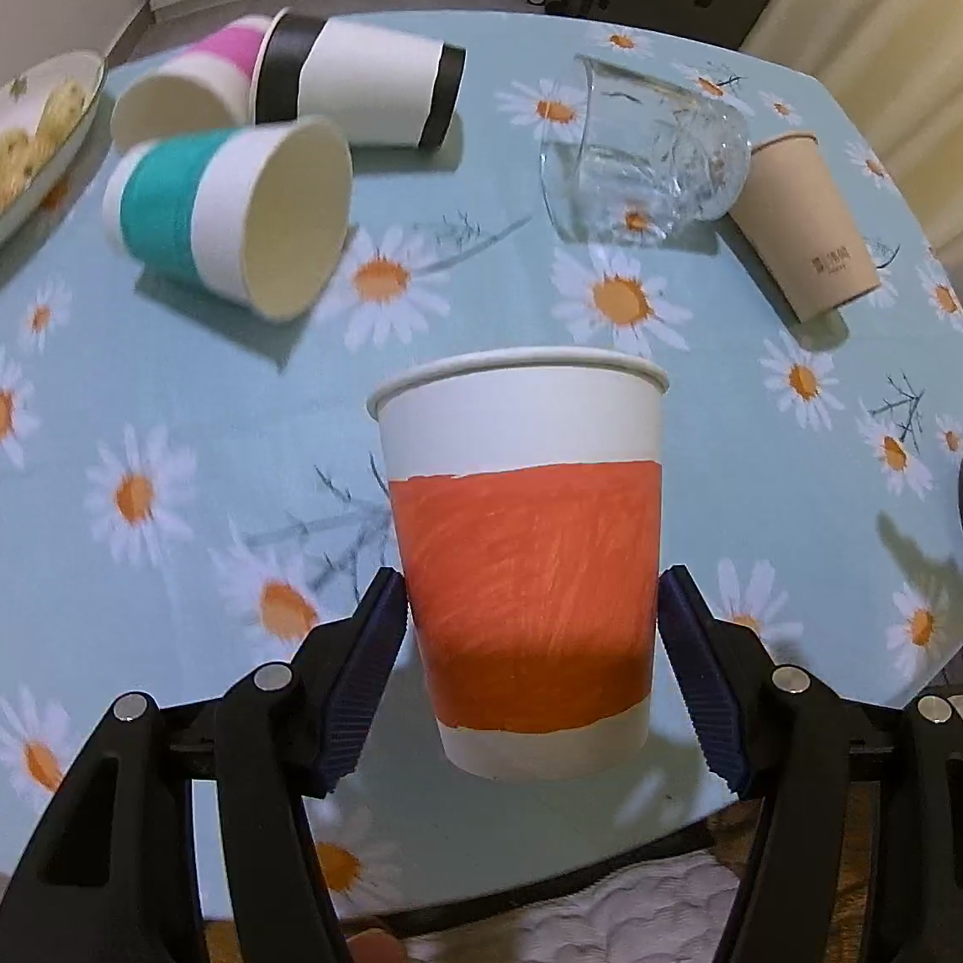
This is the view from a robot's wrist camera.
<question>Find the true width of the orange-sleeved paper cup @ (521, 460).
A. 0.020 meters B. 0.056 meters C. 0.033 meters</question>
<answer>B</answer>
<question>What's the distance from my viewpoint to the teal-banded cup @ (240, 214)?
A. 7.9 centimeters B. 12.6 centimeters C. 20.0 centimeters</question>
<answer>B</answer>
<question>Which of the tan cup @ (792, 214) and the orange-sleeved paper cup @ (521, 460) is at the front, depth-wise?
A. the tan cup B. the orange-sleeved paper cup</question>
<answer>B</answer>
